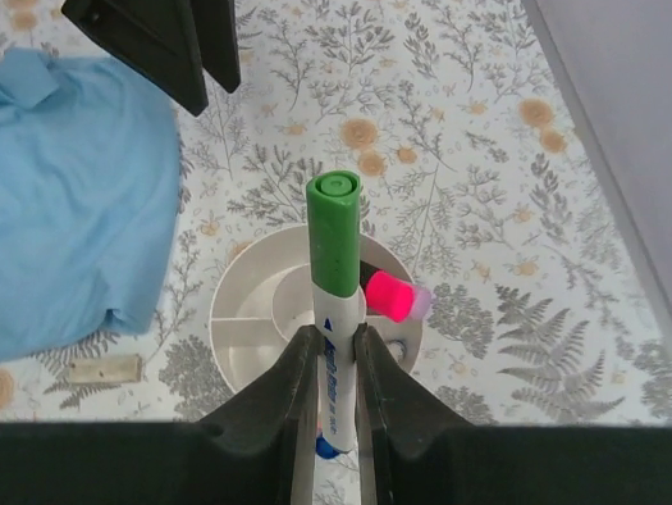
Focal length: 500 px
i need the depth for the surface at (671,215)
Report lengths in mm.
Approximately 478 mm

In this picture, how far from the camera is the surface at (205,245) in mm?
Approximately 470 mm

If you stretched a string from the surface at (671,215) straight to the surface at (288,49), how long would it be in mm?
Approximately 438 mm

For the surface at (588,155) and the surface at (55,180), whose distance to the camera is larger?
The surface at (588,155)

